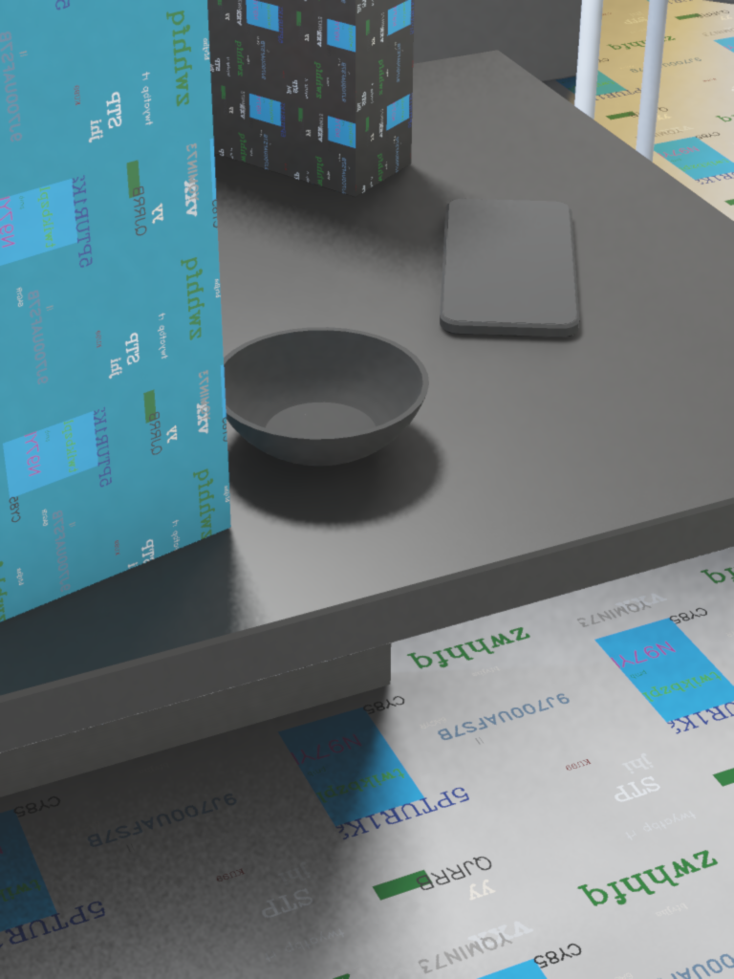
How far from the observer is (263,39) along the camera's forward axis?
3.718 ft

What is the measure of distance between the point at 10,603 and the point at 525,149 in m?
0.56

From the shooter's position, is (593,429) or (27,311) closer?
(27,311)

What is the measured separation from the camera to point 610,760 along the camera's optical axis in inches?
72.27

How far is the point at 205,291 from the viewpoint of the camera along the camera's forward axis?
30.81 inches

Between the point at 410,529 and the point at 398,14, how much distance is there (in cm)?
40.3

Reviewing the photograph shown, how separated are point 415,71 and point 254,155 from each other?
0.20 metres

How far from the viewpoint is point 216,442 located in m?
0.83

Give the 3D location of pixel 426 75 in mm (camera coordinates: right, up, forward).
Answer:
(42, 293, 1316)

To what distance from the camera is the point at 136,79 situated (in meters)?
0.71

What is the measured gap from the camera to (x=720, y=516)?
87.9 centimetres

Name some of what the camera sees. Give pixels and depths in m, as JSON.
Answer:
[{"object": "bowl", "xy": [322, 393], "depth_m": 0.943}]

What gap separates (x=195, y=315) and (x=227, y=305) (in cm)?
25.0

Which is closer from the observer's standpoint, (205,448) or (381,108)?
(205,448)

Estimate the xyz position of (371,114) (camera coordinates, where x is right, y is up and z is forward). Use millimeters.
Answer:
(3, 228, 1132)

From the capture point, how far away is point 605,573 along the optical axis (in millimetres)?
867

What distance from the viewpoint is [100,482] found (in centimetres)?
79.6

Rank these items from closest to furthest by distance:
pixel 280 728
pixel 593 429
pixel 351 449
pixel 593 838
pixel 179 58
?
pixel 179 58 → pixel 351 449 → pixel 593 429 → pixel 593 838 → pixel 280 728
